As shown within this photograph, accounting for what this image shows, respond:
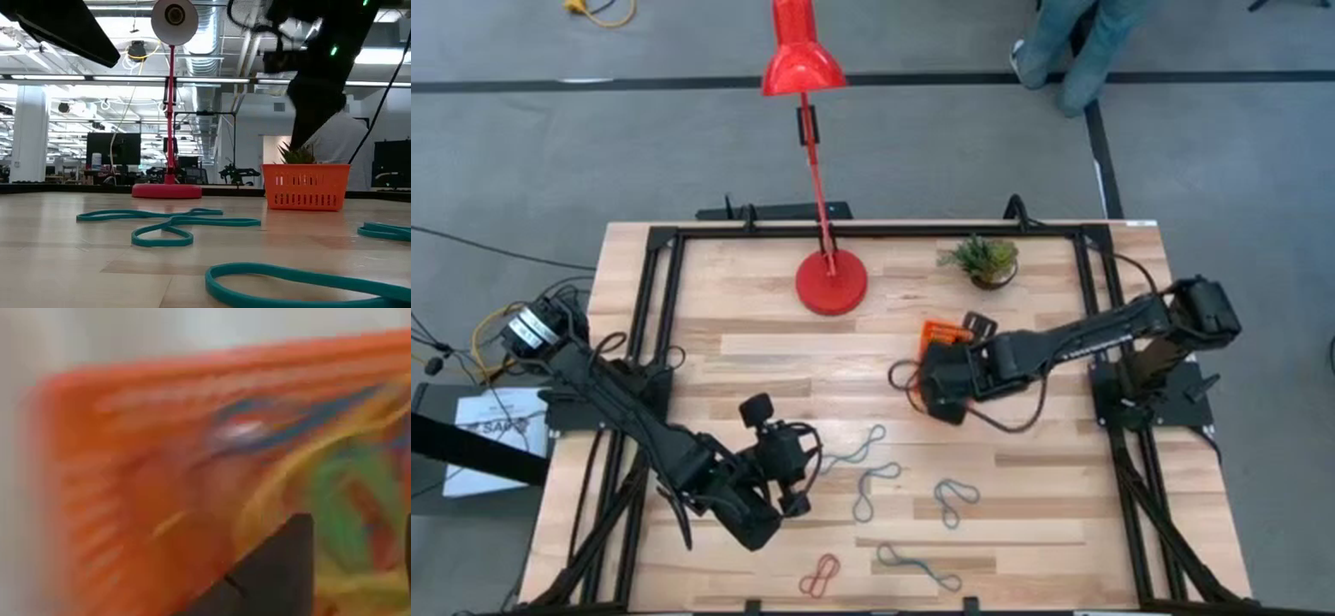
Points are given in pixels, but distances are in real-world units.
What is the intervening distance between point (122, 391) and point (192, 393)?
21 millimetres

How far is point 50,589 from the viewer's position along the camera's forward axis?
18.3 centimetres

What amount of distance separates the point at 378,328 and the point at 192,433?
3.61 inches

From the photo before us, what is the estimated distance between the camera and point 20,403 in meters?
0.18

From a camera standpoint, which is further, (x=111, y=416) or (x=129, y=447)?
(x=129, y=447)

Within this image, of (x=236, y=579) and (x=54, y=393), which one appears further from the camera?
(x=54, y=393)

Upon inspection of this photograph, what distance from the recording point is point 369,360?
156 millimetres

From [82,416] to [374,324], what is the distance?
0.13 meters

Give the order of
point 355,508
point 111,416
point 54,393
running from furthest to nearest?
point 355,508
point 111,416
point 54,393

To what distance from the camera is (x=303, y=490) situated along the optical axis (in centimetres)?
18.0

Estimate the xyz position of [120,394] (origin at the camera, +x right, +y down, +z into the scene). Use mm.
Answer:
(-22, -18, 145)

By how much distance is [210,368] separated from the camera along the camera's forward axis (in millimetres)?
141

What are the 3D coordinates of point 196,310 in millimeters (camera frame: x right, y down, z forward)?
(-3, -57, 195)

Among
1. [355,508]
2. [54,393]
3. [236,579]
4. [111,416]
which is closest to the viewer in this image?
[236,579]

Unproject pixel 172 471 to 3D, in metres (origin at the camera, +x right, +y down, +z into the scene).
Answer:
(-0.011, 0.003, 0.187)

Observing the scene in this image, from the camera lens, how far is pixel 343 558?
0.583 feet

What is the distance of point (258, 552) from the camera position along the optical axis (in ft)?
0.28

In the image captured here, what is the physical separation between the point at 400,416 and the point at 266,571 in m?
0.14

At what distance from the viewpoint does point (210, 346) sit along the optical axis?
0.20m

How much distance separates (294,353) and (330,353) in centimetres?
1.1

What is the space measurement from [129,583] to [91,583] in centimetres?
4.8

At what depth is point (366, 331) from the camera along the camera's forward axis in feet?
0.67

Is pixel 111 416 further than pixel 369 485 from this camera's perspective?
No
